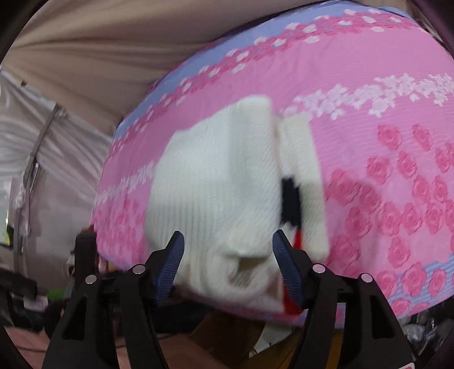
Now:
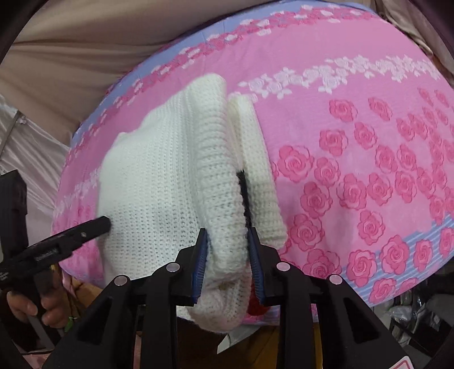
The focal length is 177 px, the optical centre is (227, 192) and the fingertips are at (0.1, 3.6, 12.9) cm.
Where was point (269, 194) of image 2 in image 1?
[319, 213]
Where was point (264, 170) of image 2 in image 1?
[317, 191]
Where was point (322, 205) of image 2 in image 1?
[362, 229]
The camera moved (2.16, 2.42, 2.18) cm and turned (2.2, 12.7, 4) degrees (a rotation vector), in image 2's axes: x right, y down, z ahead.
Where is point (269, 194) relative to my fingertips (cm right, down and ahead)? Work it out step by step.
Same point in image 1: (319, 213)
Lens distortion: too large to triangulate
Estimated depth ≈ 15.3 cm
Right of the camera = (x - centre x) * depth / focal length = (269 - 227) * 15.3 / 177 = 3.6 cm
Down from the camera = (y - centre y) * depth / focal length = (194 - 192) * 15.3 / 177 = 0.2 cm
From the fingertips = (right, down, depth) - fingertips = (3.6, 0.2, 15.3) - (0.1, 3.6, 12.9) = (3.5, -3.4, 2.4) cm
If I closed now, would that point be between the fingertips? no
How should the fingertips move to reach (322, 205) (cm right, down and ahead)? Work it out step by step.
Same point in image 1: (362, 229)
Lens distortion: too large to triangulate
Estimated depth ≈ 15.2 cm
Right of the camera ≈ 9.1 cm
Down from the camera ≈ 1.3 cm
From the fingertips = (right, down, depth) - fingertips = (9.1, 1.3, 15.2) - (0.1, 3.6, 12.9) = (9.0, -2.3, 2.3) cm
If I closed now, would that point be between the fingertips? no
